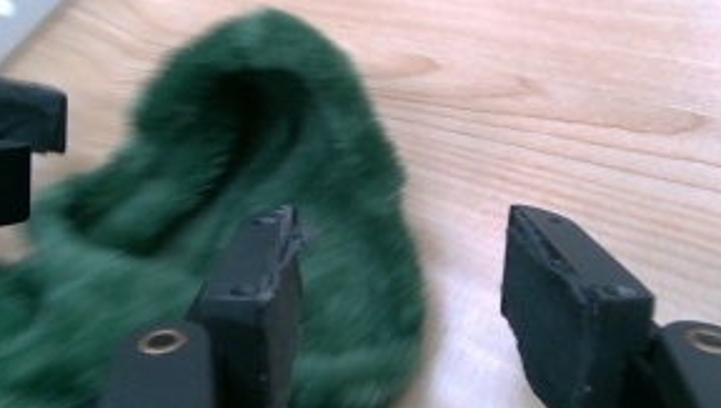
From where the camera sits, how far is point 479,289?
142 millimetres

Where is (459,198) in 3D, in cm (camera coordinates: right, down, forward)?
(2.9, -0.1, 15.8)

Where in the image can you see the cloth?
(206, 259)

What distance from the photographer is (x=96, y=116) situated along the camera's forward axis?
23.6 centimetres

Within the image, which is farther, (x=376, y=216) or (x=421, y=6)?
(x=421, y=6)

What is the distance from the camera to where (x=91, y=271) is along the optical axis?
0.149 m

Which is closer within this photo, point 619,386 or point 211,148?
point 619,386

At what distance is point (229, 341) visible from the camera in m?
0.069

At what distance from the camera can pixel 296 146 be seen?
16.9 cm

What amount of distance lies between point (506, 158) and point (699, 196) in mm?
50

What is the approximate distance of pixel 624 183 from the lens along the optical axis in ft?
0.478

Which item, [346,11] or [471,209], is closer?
[471,209]

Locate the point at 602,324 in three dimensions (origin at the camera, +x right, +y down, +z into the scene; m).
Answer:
(0.029, 0.015, 0.066)

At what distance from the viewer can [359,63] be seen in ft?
0.668

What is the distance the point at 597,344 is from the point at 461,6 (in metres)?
0.165

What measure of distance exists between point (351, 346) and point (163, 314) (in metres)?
0.049

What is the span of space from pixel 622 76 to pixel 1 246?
22.8cm

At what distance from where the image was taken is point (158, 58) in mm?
246
